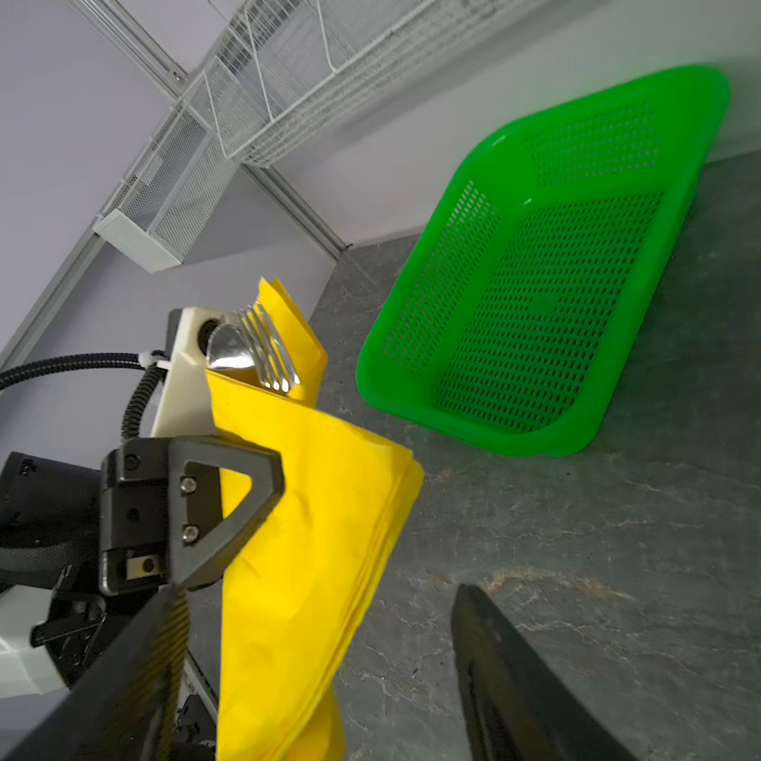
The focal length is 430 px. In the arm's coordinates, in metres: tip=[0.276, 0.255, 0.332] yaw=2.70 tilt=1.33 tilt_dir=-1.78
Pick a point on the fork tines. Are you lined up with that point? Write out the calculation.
Fork tines: at (274, 359)
Where the gripper would land if it went straight down: (677, 732)
Gap right in the picture: about -0.032 m
Gap up in the picture: about 0.102 m
Picture right, in the arm's axes = (cos(yaw), sin(yaw)) = (cos(2.70), sin(2.70)) = (-0.904, 0.427)
Picture up, in the arm's axes = (-sin(yaw), cos(yaw)) = (-0.427, -0.904)
Move = gap right * picture right + gap up * picture up = -0.032 * (-0.904, 0.427) + 0.102 * (-0.427, -0.904) = (-0.015, -0.106) m
New position = tip + move = (0.276, 0.255) + (-0.015, -0.106) = (0.261, 0.149) m
Distance to move = sqrt((-0.015)^2 + (-0.106)^2) = 0.107 m
Lined up (within 0.02 m)? 0.107 >= 0.02, so no
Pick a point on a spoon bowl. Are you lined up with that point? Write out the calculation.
Spoon bowl: at (229, 349)
Where the gripper would land if it went straight down: (677, 732)
Gap right in the picture: about -0.057 m
Gap up in the picture: about 0.120 m
Picture right, in the arm's axes = (cos(yaw), sin(yaw)) = (cos(2.70), sin(2.70)) = (-0.904, 0.427)
Picture up, in the arm's axes = (-sin(yaw), cos(yaw)) = (-0.427, -0.904)
Move = gap right * picture right + gap up * picture up = -0.057 * (-0.904, 0.427) + 0.120 * (-0.427, -0.904) = (0.000, -0.133) m
New position = tip + move = (0.276, 0.255) + (0.000, -0.133) = (0.276, 0.122) m
Distance to move = sqrt(0.000^2 + (-0.133)^2) = 0.133 m
Lined up (within 0.02 m)? 0.133 >= 0.02, so no
